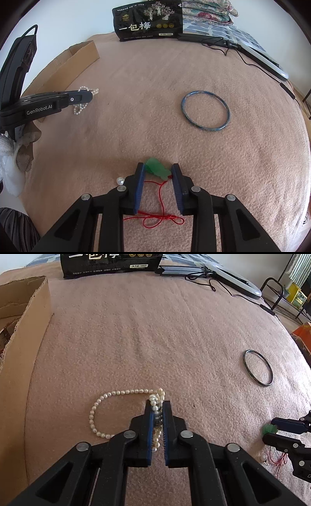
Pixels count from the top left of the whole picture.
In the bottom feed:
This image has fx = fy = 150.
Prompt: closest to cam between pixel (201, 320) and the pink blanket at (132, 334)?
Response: The pink blanket at (132, 334), it seems.

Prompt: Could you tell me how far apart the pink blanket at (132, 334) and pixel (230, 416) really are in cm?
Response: It comes to 15.2 centimeters.

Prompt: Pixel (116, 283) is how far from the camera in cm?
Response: Pixel (116, 283) sits about 24.1 centimeters away.

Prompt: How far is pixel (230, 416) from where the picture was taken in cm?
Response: 15.1 centimeters, roughly.

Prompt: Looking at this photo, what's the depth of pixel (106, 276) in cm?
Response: Looks like 25.5 centimeters.

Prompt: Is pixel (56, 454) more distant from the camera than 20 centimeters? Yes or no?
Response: no

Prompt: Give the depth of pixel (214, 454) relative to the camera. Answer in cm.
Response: About 6.6 centimeters from the camera.

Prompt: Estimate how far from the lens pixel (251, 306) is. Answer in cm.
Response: 33.7 centimeters, roughly.

